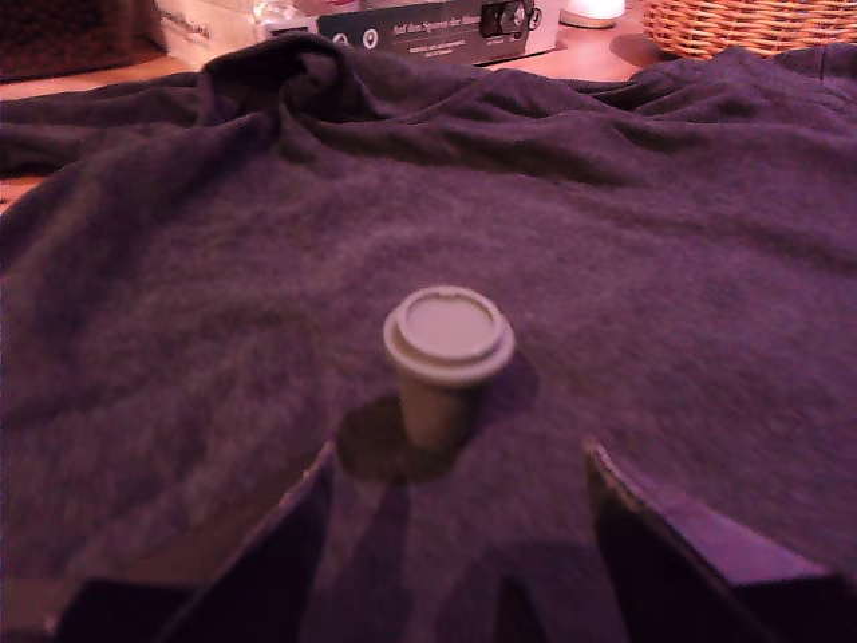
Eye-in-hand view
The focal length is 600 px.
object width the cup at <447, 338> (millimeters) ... 31
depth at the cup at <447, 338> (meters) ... 0.16
